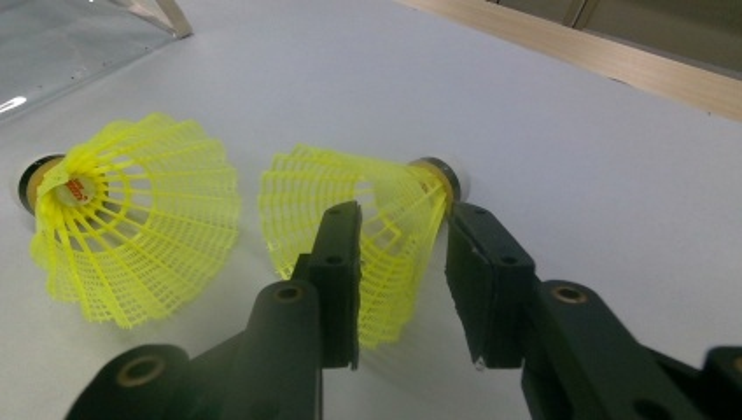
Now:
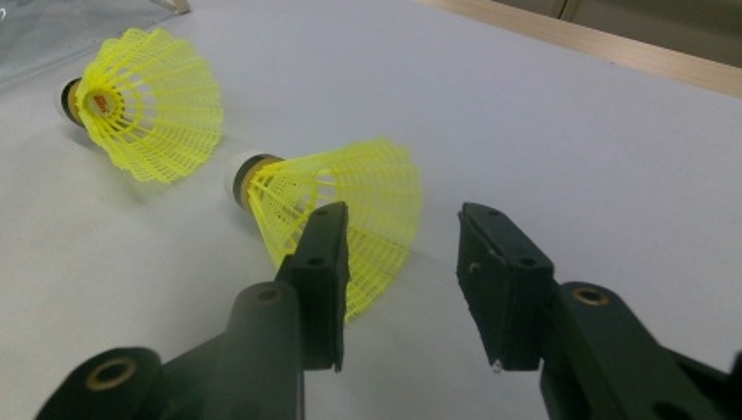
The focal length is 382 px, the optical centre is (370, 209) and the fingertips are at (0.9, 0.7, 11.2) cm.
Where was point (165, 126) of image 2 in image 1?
[162, 219]
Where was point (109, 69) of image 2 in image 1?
[93, 150]
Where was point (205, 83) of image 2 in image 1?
[217, 167]
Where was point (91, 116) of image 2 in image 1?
[60, 207]
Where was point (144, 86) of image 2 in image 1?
[135, 168]
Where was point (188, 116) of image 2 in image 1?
[193, 205]
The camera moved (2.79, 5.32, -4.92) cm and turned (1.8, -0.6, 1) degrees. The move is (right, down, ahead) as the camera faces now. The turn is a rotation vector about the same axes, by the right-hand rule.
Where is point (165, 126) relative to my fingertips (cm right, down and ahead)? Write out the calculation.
In image 1: (162, 219)
Lens distortion: small
Without the rotation = (162, 219) rotated by (-1.8, 0.6, -1) degrees = (167, 235)
Disparity in y = 235 - 126 = 109 px
Pixels from centre = 235 - 209 = 26 px
Depth = (focal length * move down - pixels from centre * move ahead) / disparity = (382 * 5.32 - 26 * (-4.92)) / 109 = (2032.24 - (-127.92)) / 109 = 2160.16 / 109 = 19.8 cm
Right of the camera = (x - centre x) * depth / focal length = (165 - 370) * 19.8 / 382 = -10.6 cm
Down from the camera = (y - centre y) * depth / focal length = (126 - 209) * 19.8 / 382 = -4.3 cm
From the fingertips = (right, down, depth) - fingertips = (-10.6, -4.3, 19.8) - (0.9, 0.7, 11.2) = (-11.5, -5.0, 8.6) cm
Between the fingers? no
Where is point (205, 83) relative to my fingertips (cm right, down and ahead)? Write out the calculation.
In image 1: (217, 167)
Lens distortion: small
Without the rotation = (217, 167) rotated by (-1.8, 0.6, -1) degrees = (221, 182)
Disparity in y = 182 - 83 = 99 px
Pixels from centre = 182 - 209 = -27 px
Depth = (focal length * move down - pixels from centre * move ahead) / disparity = (382 * 5.32 - (-27) * (-4.92)) / 99 = (2032.24 - 132.84) / 99 = 1899.4 / 99 = 19.2 cm
Right of the camera = (x - centre x) * depth / focal length = (205 - 370) * 19.2 / 382 = -8.3 cm
Down from the camera = (y - centre y) * depth / focal length = (83 - 209) * 19.2 / 382 = -6.3 cm
From the fingertips = (right, down, depth) - fingertips = (-8.3, -6.3, 19.2) - (0.9, 0.7, 11.2) = (-9.2, -7.0, 8.0) cm
Between the fingers? no
